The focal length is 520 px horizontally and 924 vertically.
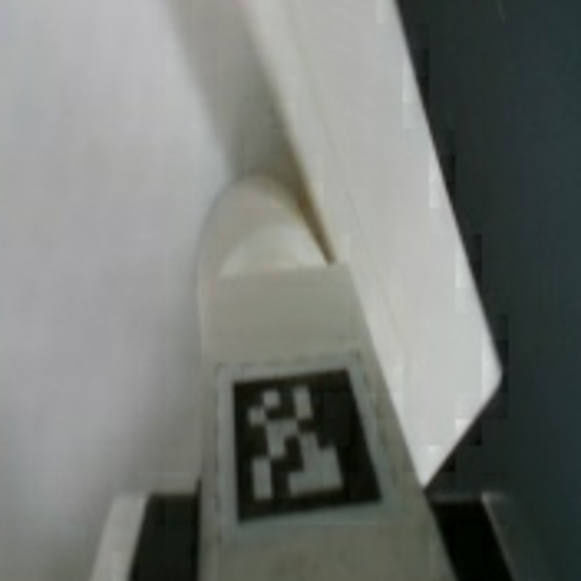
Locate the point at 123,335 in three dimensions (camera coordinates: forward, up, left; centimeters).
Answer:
(14.2, -0.7, 4.6)

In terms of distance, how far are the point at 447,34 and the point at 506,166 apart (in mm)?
33

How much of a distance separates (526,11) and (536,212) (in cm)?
3.7

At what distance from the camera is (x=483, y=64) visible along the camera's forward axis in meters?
0.157

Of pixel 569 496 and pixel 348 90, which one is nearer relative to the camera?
pixel 348 90

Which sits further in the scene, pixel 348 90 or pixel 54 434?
pixel 54 434

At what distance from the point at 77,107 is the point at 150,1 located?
0.023m

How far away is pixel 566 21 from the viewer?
0.161m

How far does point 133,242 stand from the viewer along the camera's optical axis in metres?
0.138

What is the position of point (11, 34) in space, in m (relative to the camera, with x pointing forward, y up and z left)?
(0.122, 0.034, 0.066)

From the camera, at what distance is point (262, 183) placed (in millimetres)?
138

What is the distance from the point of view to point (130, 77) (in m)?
0.130

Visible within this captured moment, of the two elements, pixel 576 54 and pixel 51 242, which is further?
pixel 576 54

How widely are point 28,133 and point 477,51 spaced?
0.125 meters

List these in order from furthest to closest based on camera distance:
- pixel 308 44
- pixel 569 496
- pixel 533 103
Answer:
1. pixel 569 496
2. pixel 533 103
3. pixel 308 44

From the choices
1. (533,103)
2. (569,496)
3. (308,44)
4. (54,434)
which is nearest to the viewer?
(308,44)

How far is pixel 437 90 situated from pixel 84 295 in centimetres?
10.5

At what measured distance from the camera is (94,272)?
0.137m

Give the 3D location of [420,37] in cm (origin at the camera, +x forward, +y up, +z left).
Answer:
(15.0, 4.1, -3.7)

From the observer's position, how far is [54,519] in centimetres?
14.7

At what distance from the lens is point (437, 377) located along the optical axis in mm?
139

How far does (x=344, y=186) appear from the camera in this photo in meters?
0.122

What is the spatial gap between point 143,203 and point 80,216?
16mm
